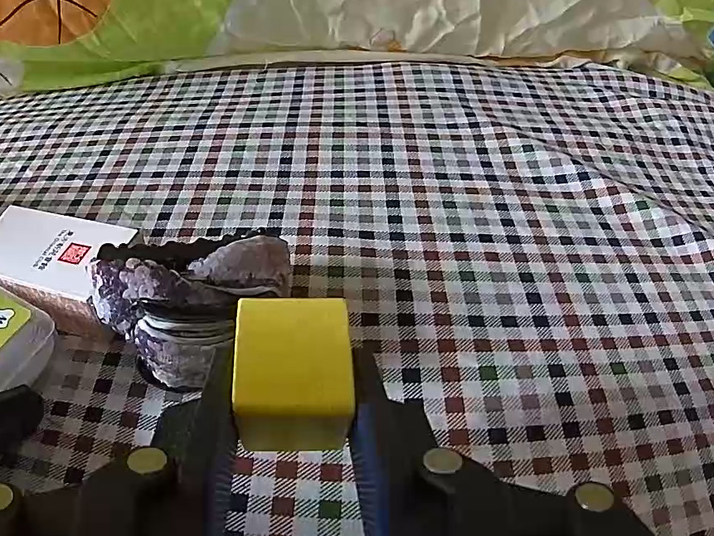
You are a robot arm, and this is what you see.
Prompt: Please work out how wide the yellow sponge block is. Reply in plain English.
Response: The width of the yellow sponge block is 1.0 in.

Prompt: The yellow sponge block — depth? Reply in plain English.
Response: The yellow sponge block appears at a camera distance of 3.9 in.

